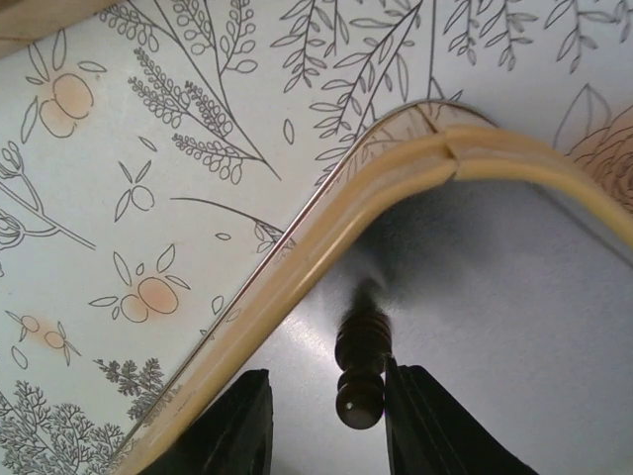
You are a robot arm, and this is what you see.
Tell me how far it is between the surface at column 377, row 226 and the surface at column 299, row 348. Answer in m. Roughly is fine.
0.04 m
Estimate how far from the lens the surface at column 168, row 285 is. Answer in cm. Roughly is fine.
12 cm
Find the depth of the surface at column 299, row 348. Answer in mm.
125 mm
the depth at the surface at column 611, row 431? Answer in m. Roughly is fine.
0.12 m
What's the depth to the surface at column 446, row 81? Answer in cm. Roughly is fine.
9 cm
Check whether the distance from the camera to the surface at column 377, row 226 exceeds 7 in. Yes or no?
no
